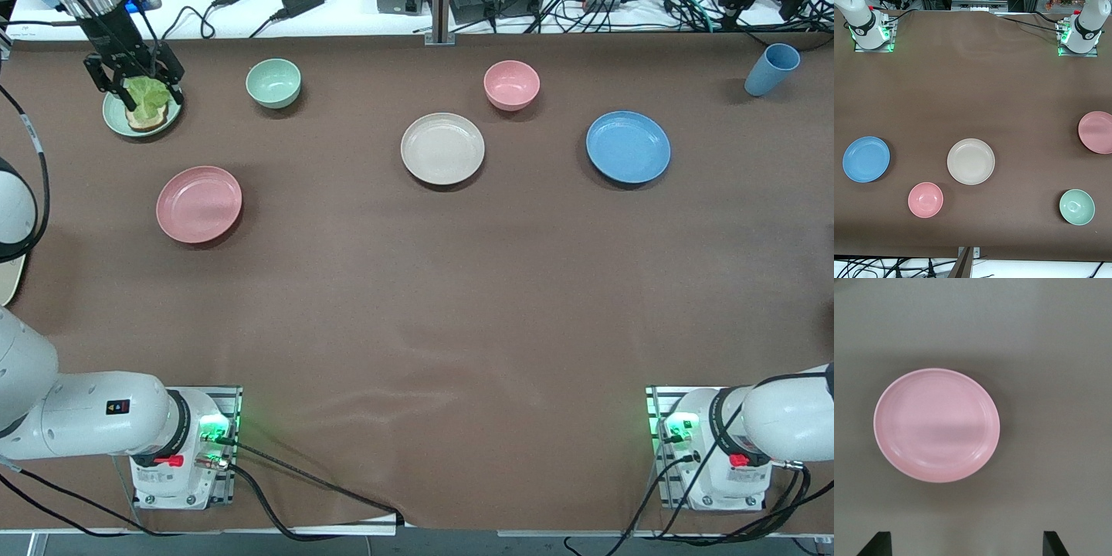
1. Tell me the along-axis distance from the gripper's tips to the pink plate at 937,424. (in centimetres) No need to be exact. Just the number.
27
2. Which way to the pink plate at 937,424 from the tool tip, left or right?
left
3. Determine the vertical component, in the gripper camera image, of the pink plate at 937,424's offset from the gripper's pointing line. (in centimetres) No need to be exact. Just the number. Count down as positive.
-6
